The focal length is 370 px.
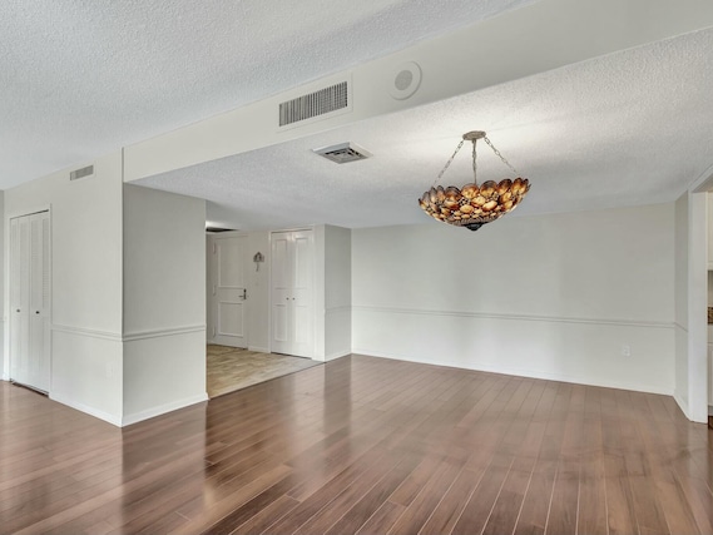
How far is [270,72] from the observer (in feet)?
6.64

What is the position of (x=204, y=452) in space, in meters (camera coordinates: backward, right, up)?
(-2.86, -1.17, -1.43)

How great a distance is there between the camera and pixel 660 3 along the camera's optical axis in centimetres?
136

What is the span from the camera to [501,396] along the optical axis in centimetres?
426

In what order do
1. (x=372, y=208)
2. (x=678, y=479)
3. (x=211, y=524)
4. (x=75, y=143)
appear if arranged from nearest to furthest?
(x=211, y=524), (x=678, y=479), (x=75, y=143), (x=372, y=208)

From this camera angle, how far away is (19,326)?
15.1 ft

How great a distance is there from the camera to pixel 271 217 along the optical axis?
539cm

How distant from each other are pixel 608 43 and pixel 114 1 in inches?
76.7

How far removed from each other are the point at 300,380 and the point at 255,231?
314cm

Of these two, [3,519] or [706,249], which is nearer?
[3,519]

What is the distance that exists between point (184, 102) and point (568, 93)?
2.19 metres

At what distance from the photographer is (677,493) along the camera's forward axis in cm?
237

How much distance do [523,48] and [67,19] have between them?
6.38 feet

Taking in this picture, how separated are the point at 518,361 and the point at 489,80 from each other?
175 inches

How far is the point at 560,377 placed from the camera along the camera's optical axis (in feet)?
16.0

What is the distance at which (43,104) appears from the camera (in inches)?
94.1

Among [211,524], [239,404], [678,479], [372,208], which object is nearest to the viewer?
[211,524]

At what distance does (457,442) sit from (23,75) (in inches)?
150

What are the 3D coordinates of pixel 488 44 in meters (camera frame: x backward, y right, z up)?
(-1.64, 0.58, 0.98)

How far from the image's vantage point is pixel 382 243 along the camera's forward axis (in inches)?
250

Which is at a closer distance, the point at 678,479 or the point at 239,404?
the point at 678,479

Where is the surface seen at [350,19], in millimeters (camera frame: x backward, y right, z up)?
(-1618, -28, 1076)

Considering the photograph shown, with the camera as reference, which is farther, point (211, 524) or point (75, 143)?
point (75, 143)
